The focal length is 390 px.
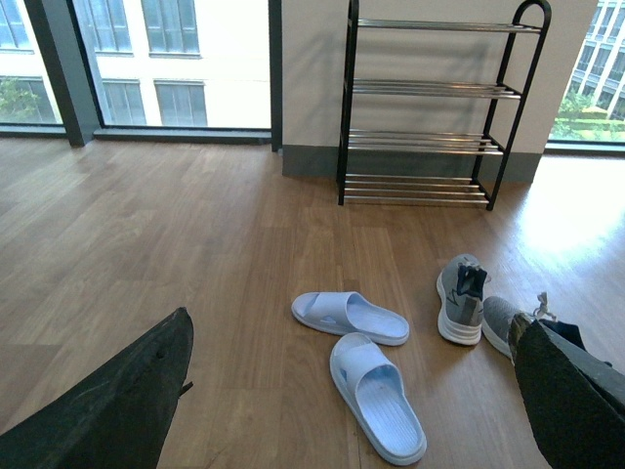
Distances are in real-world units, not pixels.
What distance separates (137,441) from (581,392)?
0.284ft

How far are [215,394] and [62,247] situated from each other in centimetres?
66.6

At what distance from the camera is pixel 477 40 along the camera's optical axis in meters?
1.208

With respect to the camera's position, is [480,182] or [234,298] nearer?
[234,298]

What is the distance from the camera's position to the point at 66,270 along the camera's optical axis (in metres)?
0.942

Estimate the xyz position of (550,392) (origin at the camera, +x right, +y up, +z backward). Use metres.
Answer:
(0.051, -0.033, -0.083)

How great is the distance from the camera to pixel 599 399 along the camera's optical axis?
0.070m

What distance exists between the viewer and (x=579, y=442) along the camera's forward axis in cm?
7.6

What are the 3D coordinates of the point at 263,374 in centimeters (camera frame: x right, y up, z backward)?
(-8.7, -23.9, -69.2)

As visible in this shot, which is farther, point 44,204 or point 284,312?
point 44,204

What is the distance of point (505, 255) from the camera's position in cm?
101.5

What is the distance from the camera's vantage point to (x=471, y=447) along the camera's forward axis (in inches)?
23.27

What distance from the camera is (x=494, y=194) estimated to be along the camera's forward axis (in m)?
1.254

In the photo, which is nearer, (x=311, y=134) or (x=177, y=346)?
(x=177, y=346)

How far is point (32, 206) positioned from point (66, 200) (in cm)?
9.5

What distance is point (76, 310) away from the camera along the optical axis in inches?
32.30

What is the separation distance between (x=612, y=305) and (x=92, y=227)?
1.340 metres

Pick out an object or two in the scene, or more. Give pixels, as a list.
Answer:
- pale wall (310, 60)
